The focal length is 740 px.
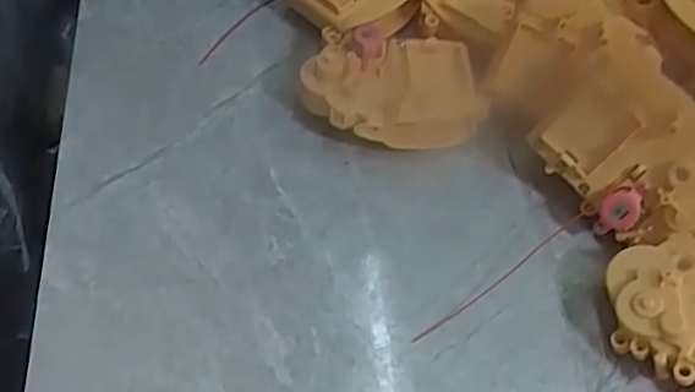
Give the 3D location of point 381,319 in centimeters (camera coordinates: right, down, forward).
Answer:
(1.7, 6.1, 37.0)

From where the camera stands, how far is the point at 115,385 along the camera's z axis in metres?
0.341

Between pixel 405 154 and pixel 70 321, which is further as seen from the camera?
pixel 405 154

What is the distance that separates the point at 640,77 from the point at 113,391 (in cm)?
29.8

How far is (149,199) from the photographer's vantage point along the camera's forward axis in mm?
406

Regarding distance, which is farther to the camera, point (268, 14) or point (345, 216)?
point (268, 14)

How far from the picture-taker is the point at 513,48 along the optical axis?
16.55 inches

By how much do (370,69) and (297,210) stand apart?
9.3 centimetres

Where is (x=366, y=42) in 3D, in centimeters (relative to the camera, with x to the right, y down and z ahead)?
(1.1, -8.8, 42.5)

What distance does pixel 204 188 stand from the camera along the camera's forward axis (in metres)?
0.408

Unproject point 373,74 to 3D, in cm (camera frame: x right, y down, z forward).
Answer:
(1.5, -7.1, 43.2)

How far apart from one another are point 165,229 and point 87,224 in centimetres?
4.4

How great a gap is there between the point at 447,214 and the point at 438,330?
70 mm

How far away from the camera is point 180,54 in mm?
474

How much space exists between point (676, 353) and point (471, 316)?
0.309 feet

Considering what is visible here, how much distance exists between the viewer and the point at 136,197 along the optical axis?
1.337 ft

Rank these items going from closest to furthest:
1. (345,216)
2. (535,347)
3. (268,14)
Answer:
(535,347), (345,216), (268,14)

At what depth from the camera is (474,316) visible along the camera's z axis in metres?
0.371

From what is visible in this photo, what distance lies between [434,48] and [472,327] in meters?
0.172

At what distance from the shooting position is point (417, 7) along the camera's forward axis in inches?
18.65

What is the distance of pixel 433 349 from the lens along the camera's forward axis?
363 millimetres

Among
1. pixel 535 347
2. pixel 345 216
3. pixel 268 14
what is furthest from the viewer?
pixel 268 14
